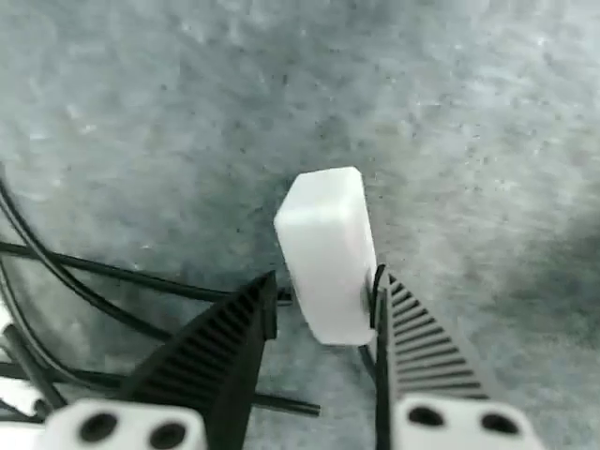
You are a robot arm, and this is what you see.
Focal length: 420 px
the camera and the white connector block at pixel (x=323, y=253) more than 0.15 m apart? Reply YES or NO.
NO
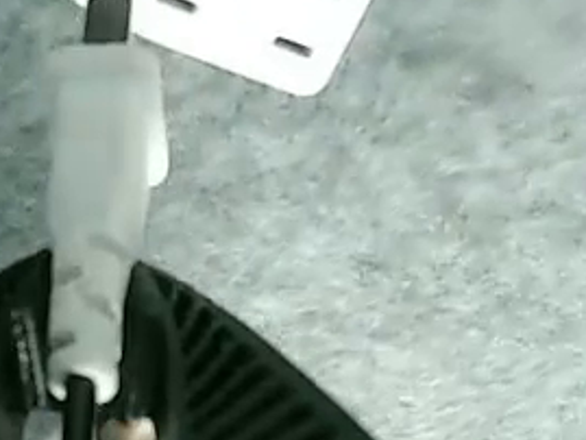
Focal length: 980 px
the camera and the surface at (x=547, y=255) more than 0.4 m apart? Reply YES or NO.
NO
